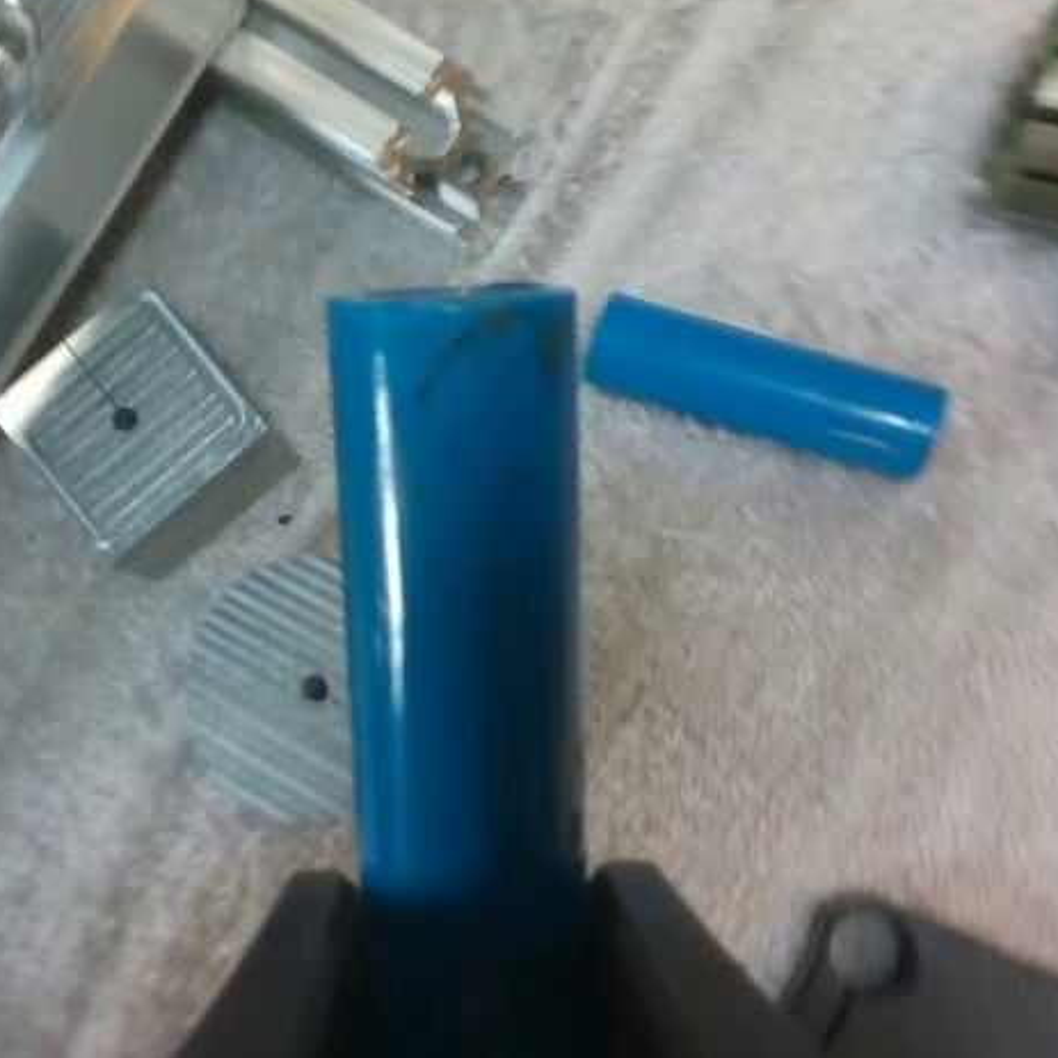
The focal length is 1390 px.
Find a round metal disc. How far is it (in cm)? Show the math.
Location: (257, 723)
Endpoints: (257, 567), (268, 814)
Apparent size = √((268 - 257)² + (814 - 567)²) = 247 px
Actual size ≈ 4.4 cm
Depth = focal length · actual size / apparent size = 1390 · 4.4 / 247 = 24.8 cm
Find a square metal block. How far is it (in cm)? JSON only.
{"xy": [131, 421], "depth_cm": 25.9}
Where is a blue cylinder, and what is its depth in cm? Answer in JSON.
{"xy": [462, 615], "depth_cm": 8.3}
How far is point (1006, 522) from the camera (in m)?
0.258
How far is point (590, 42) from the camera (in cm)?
28.1
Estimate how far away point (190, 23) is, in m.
0.258
